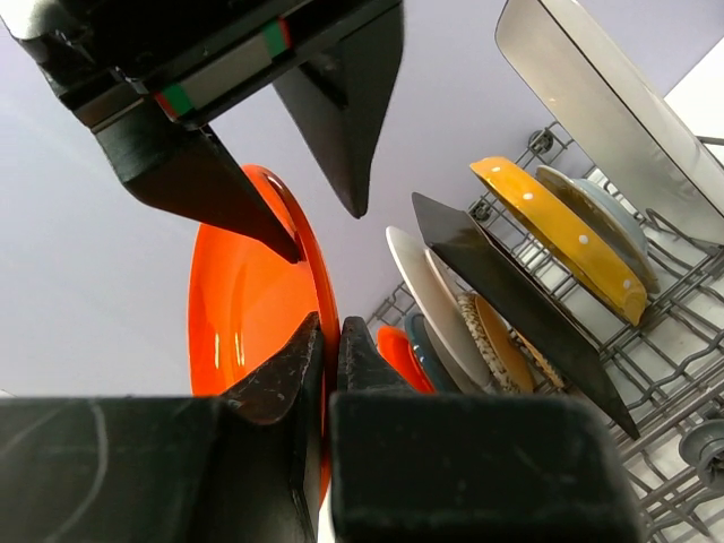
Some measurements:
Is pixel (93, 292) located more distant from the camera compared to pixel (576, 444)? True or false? true
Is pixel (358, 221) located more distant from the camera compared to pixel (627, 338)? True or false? true
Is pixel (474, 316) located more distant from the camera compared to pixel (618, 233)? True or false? true
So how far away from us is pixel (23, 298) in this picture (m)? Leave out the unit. 0.649
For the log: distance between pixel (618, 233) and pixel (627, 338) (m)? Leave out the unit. 0.107
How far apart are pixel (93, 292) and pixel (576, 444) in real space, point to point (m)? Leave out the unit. 0.737
